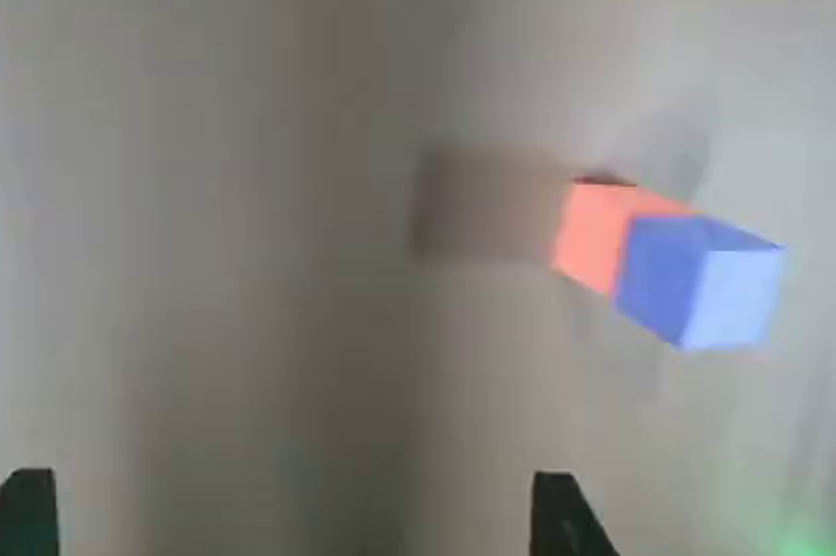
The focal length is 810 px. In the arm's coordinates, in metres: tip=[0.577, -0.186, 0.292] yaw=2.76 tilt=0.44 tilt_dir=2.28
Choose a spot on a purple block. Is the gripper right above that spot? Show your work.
Purple block: pixel (700, 281)
Spot straight below the gripper: (113, 152)
Offset right in the picture ≈ 0.288 m
Offset up in the picture ≈ -0.073 m
Picture right, in the arm's axes = (cos(yaw), sin(yaw)) = (cos(2.76), sin(2.76)) = (-0.928, 0.372)
Picture up, in the arm's axes = (-sin(yaw), cos(yaw)) = (-0.372, -0.928)
Move = offset right × picture right + offset up × picture up = 0.288 × (-0.928, 0.372) + (-0.073) × (-0.372, -0.928) = (-0.240, 0.175) m
Target = tip + move = (0.577, -0.186) + (-0.240, 0.175) = (0.337, -0.011) m
Length of the move = √((-0.240)² + 0.175²) = 0.297 m
Lined up (within 0.02 m)? 0.297 ≥ 0.02, so no
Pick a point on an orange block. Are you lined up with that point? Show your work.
Orange block: pixel (598, 208)
Spot straight below the gripper: (113, 152)
Offset right in the picture ≈ 0.291 m
Offset up in the picture ≈ -0.059 m
Picture right, in the arm's axes = (cos(yaw), sin(yaw)) = (cos(2.76), sin(2.76)) = (-0.928, 0.372)
Picture up, in the arm's axes = (-sin(yaw), cos(yaw)) = (-0.372, -0.928)
Move = offset right × picture right + offset up × picture up = 0.291 × (-0.928, 0.372) + (-0.059) × (-0.372, -0.928) = (-0.248, 0.163) m
Target = tip + move = (0.577, -0.186) + (-0.248, 0.163) = (0.329, -0.023) m
Length of the move = √((-0.248)² + 0.163²) = 0.297 m
Lined up (within 0.02 m)? 0.297 ≥ 0.02, so no
